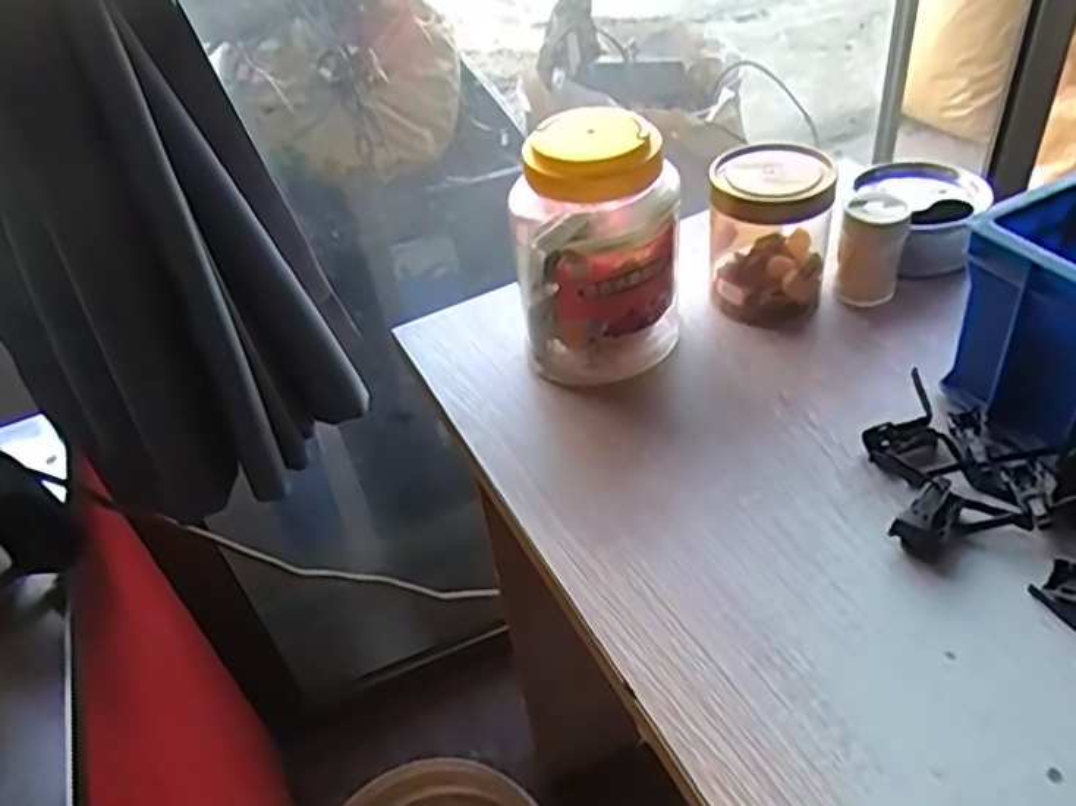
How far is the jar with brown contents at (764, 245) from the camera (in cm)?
63.3
